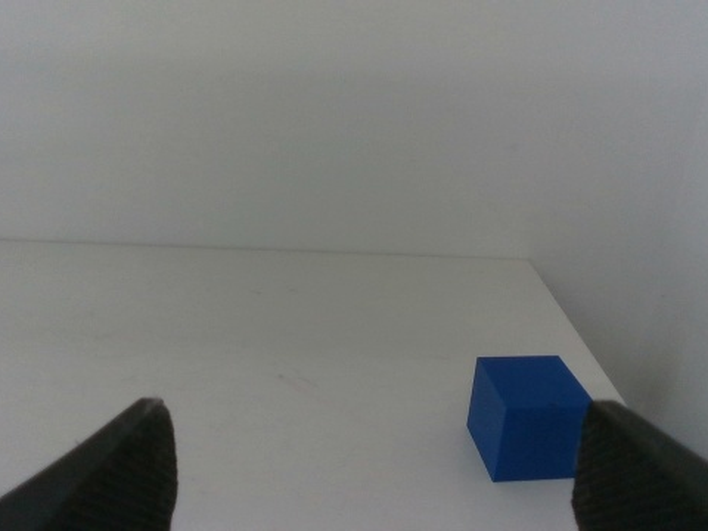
Depth reading at the blue cube at (531, 418)?
14.0 inches
hmm, the blue cube at (531, 418)... left of my hand or right?
right
